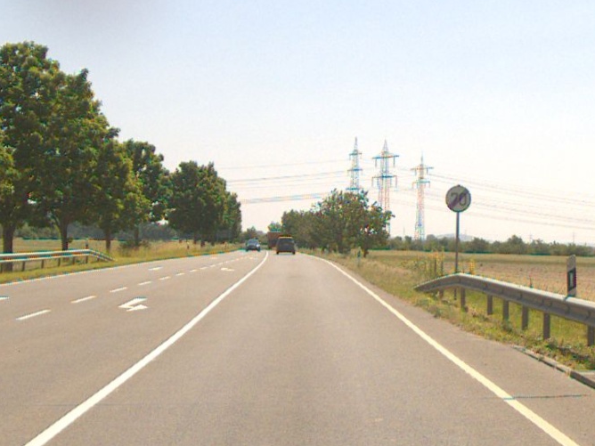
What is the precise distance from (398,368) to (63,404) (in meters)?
4.94

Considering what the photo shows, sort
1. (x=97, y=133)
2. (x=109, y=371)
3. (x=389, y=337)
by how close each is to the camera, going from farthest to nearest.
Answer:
1. (x=97, y=133)
2. (x=389, y=337)
3. (x=109, y=371)

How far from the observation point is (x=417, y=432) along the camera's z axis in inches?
434

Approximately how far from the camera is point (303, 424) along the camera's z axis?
1159 cm

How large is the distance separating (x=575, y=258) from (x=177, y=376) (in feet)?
20.7

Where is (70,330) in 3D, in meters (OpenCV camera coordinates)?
(-3.57, 1.62, 22.83)

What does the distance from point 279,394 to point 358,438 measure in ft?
10.8

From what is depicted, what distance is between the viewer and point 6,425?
11360mm

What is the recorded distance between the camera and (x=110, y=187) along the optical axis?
79982mm

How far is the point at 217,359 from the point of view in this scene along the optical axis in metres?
17.8

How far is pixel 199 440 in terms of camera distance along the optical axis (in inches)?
414

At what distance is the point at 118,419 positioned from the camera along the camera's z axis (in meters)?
11.7

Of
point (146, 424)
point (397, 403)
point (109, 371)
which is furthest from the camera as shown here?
point (109, 371)

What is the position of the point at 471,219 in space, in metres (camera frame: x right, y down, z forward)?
(4.13, -0.08, 33.90)

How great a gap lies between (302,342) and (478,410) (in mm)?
8751

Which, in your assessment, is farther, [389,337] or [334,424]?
[389,337]

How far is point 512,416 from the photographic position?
12054mm

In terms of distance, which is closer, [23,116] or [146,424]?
[146,424]

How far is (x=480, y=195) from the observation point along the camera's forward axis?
34.1 metres

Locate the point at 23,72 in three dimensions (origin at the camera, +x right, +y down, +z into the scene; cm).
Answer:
(-1182, -620, 6241)

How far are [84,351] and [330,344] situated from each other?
140 inches

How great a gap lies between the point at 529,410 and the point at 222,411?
267cm

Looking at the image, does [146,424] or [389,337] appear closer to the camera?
[146,424]
